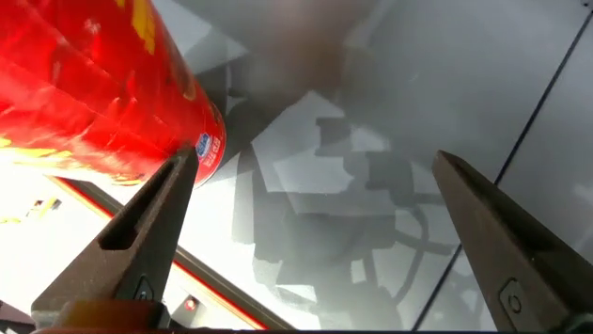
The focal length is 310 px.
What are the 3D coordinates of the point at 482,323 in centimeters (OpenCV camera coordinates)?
(12.0, 10.1, 19.8)

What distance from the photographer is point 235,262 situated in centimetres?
19.7

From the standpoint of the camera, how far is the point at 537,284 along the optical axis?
0.069m

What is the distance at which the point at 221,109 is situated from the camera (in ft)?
0.711

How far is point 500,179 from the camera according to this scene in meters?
0.218

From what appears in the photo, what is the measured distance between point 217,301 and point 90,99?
6.12 inches

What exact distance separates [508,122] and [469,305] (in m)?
0.134

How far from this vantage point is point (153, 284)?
0.083 m

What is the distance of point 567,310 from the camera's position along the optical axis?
0.062 meters

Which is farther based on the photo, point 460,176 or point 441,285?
point 441,285

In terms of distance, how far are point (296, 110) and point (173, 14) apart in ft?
0.385

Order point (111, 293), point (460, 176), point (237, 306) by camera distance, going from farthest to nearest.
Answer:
point (237, 306) → point (460, 176) → point (111, 293)

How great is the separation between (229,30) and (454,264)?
22.8 centimetres

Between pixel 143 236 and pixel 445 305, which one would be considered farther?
pixel 445 305

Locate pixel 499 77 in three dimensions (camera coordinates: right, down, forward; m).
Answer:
(0.155, -0.068, 0.234)

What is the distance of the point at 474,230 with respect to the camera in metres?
0.094

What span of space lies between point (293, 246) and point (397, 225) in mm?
71

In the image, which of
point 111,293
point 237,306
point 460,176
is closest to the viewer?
point 111,293

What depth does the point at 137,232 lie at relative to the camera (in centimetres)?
8.5

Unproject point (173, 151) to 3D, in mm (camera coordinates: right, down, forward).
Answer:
(-46, -6, 115)

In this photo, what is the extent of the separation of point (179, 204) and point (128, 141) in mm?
27

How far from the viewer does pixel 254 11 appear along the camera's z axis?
23.1cm

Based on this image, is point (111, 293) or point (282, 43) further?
point (282, 43)
